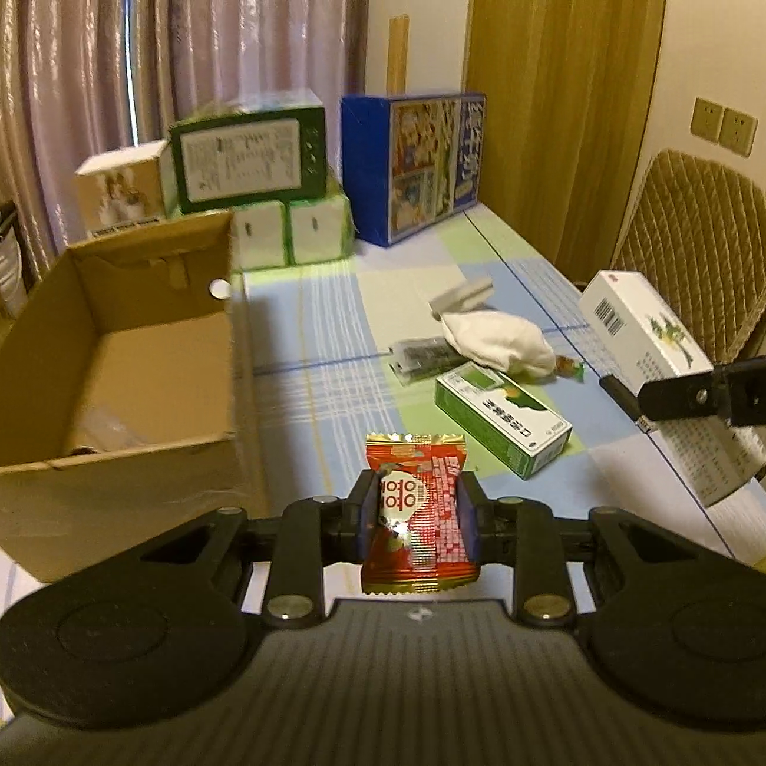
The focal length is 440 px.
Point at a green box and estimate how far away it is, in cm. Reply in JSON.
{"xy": [521, 432], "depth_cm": 34.5}
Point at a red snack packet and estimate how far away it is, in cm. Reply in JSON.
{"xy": [416, 554], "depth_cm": 13.8}
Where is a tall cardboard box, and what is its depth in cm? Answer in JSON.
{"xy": [122, 355], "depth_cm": 42.6}
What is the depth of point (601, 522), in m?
0.089
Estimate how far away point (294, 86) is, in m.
1.259
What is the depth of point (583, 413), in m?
0.413
